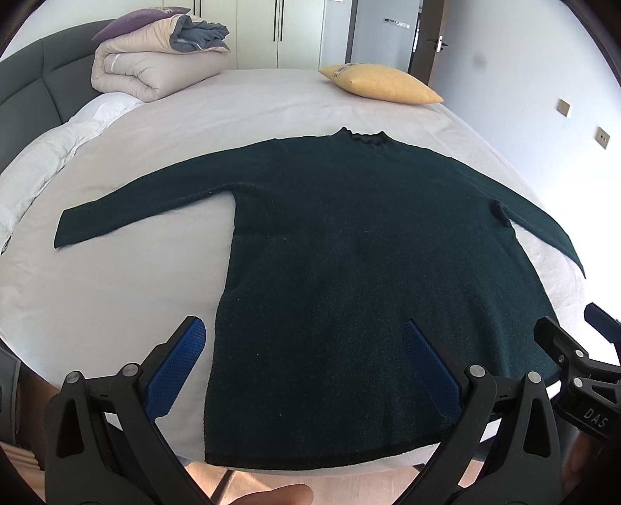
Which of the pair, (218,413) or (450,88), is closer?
(218,413)

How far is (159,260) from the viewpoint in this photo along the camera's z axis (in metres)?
0.304

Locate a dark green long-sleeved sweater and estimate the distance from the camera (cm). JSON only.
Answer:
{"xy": [349, 241], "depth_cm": 33.3}

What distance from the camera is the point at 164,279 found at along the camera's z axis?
0.931 feet

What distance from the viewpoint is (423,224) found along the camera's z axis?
37.1 cm

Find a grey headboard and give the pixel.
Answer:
(31, 82)

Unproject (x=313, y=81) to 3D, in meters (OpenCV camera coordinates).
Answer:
(0.044, -1.013, 1.177)

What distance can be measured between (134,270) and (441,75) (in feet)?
9.389

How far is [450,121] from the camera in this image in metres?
0.890

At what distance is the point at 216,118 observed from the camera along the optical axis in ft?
2.282

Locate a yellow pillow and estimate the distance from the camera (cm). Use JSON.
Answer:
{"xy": [384, 84], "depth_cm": 86.3}

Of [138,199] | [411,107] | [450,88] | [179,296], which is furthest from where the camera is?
[450,88]

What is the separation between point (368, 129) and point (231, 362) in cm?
71.9

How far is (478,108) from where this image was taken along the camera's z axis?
1362mm

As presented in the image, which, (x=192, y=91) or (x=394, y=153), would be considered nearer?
(x=394, y=153)

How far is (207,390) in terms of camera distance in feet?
0.637

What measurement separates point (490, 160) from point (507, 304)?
673mm

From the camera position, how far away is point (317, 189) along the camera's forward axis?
1.333ft

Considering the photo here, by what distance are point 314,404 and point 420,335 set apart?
161 mm

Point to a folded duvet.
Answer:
(151,66)

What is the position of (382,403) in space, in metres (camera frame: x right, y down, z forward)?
(0.078, 0.154, 0.198)
